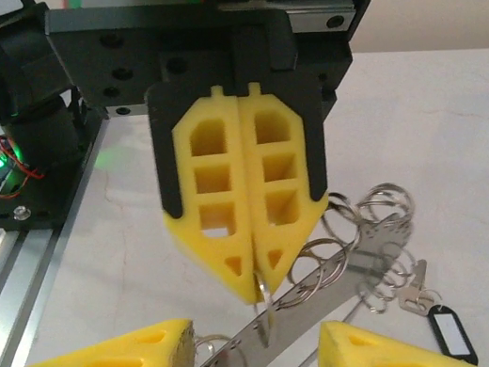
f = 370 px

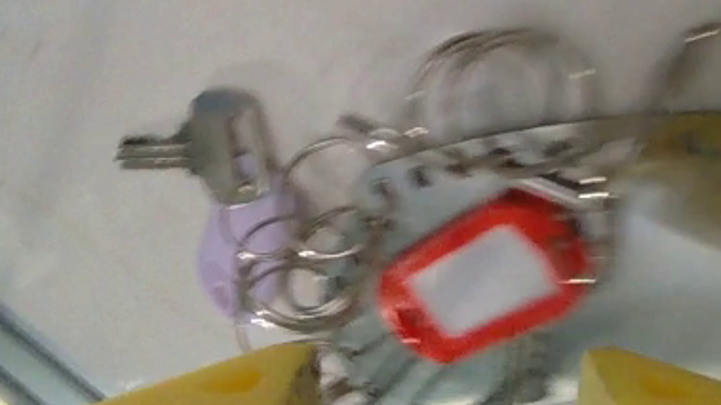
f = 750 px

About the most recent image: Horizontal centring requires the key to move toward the right.
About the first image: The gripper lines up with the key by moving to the right.
